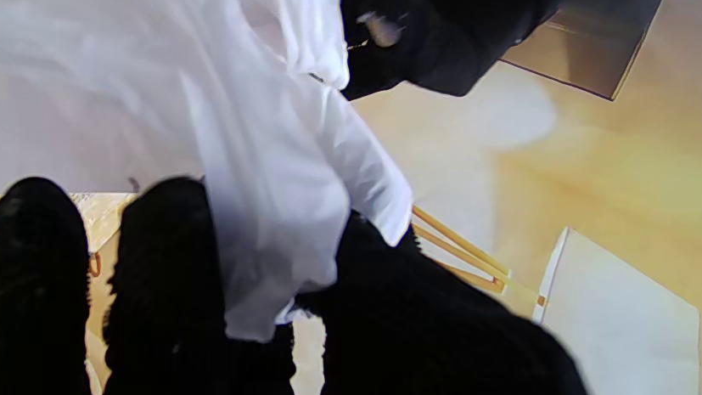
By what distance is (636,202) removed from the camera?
1.979 feet

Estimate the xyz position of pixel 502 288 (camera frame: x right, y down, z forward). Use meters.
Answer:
(0.160, 0.099, 0.536)

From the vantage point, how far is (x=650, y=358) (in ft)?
1.716

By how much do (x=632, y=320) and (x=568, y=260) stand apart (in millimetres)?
83

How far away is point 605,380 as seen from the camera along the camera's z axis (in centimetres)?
50.8

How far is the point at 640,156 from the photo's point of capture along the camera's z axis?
2.074ft

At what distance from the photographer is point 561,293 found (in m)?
0.543

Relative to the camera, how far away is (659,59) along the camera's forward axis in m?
0.705

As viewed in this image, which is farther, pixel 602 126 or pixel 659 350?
pixel 602 126

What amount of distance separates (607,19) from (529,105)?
0.635 ft

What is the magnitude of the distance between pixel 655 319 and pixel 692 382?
0.064 meters

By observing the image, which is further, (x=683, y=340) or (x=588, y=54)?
(x=588, y=54)

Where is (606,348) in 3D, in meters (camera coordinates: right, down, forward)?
(0.256, 0.155, 0.522)

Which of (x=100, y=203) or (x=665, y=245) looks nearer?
(x=100, y=203)

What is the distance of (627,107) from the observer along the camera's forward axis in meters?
0.662

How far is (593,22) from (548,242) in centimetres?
34.9

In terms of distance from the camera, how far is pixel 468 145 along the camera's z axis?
24.36 inches

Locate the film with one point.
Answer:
(269, 249)
